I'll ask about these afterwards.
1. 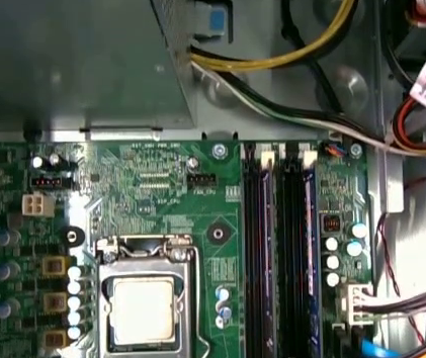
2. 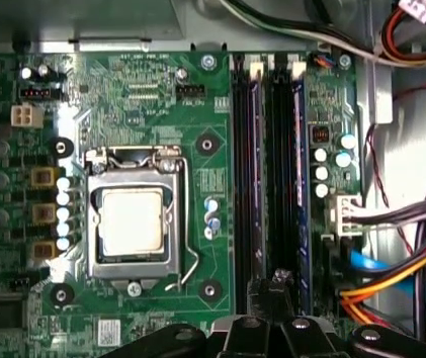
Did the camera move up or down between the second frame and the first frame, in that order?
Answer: Up.
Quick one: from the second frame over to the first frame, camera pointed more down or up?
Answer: Up.
